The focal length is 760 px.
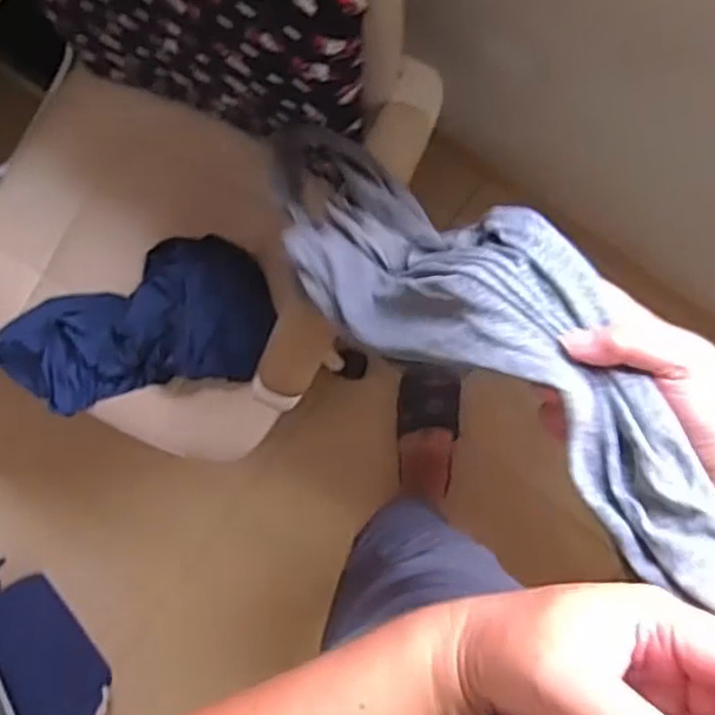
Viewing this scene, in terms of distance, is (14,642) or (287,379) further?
(14,642)

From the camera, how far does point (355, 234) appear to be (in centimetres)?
62.1

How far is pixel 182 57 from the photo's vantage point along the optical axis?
0.808m

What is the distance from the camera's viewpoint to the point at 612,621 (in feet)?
1.074

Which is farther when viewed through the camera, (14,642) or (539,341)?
(14,642)

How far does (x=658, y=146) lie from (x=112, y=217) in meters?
0.897

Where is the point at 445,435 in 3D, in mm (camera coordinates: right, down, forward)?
(158, 139, 1389)

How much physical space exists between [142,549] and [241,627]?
0.852 ft

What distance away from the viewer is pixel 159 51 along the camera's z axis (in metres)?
0.811

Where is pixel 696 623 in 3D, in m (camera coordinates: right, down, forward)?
(0.139, 0.108, 0.322)

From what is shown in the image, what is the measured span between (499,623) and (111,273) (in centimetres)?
83.7

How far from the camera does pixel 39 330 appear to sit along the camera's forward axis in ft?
3.291

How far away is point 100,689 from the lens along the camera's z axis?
59.81 inches

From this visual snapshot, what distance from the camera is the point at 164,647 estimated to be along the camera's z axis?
155.2cm

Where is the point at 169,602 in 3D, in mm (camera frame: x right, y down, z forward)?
(-383, 495, 1581)

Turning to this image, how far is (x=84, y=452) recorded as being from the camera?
161.3 cm

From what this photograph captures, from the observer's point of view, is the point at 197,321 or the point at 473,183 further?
the point at 473,183

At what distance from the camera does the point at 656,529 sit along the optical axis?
36.8cm

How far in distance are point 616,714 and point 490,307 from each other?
8.40 inches

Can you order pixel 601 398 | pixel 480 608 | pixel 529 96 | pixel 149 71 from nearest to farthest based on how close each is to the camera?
pixel 480 608 → pixel 601 398 → pixel 149 71 → pixel 529 96

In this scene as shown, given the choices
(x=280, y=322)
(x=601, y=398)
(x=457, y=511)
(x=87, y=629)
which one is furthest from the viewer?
(x=87, y=629)

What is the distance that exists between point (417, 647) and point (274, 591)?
1295 millimetres

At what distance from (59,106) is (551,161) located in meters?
0.841
